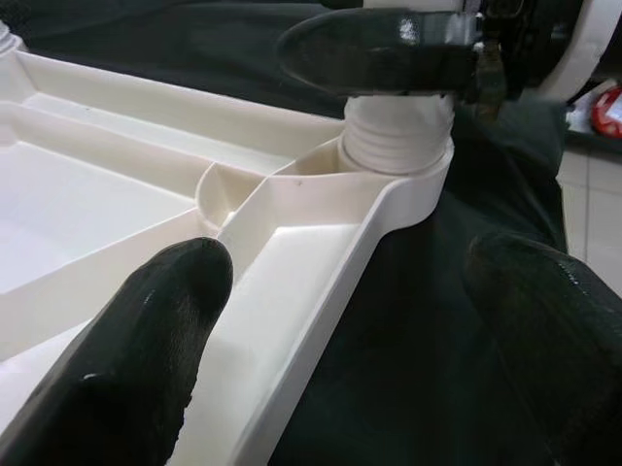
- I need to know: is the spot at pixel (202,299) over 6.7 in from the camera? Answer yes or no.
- no
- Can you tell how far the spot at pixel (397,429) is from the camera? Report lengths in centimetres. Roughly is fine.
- I'd say 14 cm.
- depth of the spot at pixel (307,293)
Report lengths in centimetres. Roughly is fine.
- Looks like 16 cm.
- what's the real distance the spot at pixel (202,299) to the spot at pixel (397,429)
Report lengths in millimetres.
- Close to 92 mm.
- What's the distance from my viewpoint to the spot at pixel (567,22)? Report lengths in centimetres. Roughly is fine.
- Looks like 12 cm.
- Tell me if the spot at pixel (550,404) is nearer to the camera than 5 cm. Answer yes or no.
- no
